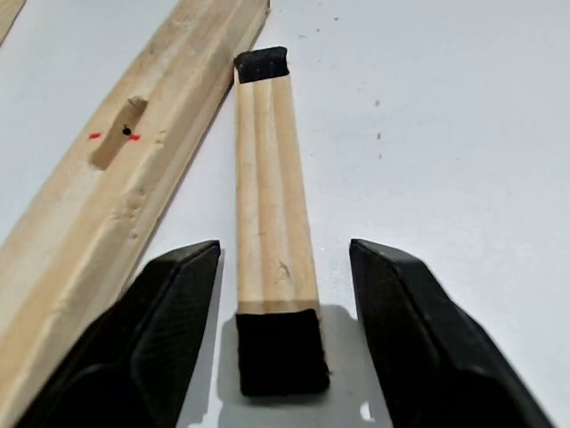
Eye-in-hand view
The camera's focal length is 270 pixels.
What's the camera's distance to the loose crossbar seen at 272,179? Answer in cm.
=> 10.0 cm from the camera.
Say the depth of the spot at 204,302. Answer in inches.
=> The camera is 3.5 in from the spot at 204,302.
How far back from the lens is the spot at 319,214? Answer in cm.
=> 10.3 cm from the camera.
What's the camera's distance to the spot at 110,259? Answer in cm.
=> I'd say 8.7 cm.
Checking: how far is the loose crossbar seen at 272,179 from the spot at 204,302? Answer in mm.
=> About 49 mm apart.
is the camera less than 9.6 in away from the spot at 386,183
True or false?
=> True
